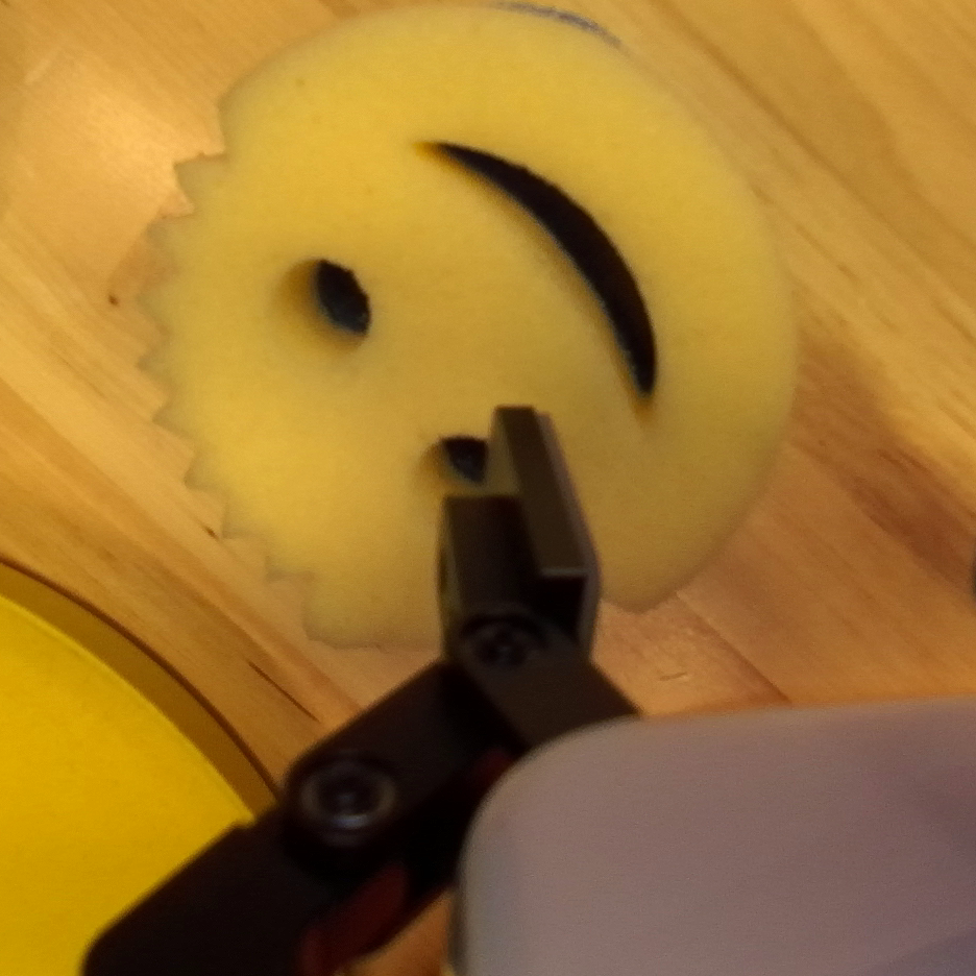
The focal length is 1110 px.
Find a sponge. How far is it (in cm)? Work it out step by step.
Position in the image: (471, 322)
Edges: (158, 377), (781, 260)
Size in the image = √((781 - 158)² + (377 - 260)²) = 634 px
Real size ≈ 10.1 cm
Depth = focal length · real size / size in the image = 1110 · 10.1 / 634 = 17.7 cm
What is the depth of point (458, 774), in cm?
9.5
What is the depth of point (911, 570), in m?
0.198
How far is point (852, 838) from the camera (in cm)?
6.9
